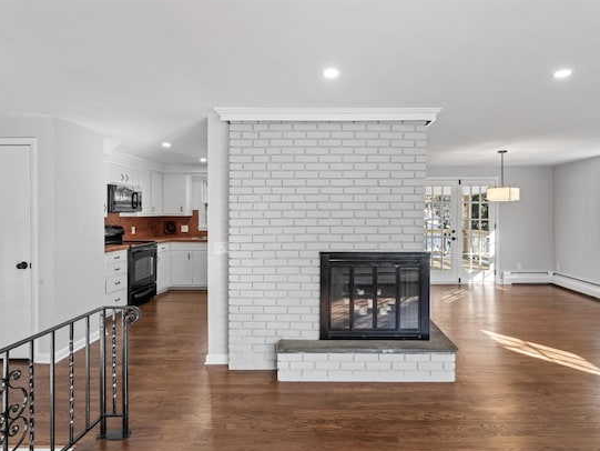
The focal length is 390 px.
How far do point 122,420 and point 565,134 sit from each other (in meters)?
5.16

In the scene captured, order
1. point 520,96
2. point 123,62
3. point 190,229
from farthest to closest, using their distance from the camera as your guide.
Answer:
point 190,229 → point 520,96 → point 123,62

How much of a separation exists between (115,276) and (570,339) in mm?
5629

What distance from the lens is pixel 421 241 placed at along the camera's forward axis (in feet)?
11.1

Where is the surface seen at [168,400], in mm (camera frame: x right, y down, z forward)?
(-979, 1302, 2935)

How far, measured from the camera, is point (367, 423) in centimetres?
254

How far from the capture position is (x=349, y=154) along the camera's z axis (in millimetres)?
3405

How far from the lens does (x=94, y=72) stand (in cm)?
258

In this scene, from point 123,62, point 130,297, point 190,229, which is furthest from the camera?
point 190,229

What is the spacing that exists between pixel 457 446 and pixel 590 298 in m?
5.40

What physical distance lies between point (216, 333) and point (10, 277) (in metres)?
2.00

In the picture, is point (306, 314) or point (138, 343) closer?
point (306, 314)

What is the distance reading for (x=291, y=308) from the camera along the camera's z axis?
3.45 metres

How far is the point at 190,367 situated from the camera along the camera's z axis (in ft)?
11.7

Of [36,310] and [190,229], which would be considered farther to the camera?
[190,229]

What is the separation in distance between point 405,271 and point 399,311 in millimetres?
362

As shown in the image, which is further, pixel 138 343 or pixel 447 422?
pixel 138 343

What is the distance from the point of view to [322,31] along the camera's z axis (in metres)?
1.96

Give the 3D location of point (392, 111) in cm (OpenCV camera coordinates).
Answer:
(80, -98, 330)

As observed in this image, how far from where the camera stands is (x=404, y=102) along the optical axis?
10.3 feet

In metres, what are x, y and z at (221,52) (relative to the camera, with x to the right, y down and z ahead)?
(-0.45, -1.00, 2.25)

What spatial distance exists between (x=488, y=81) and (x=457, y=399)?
7.62ft

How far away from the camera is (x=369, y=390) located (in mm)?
3028
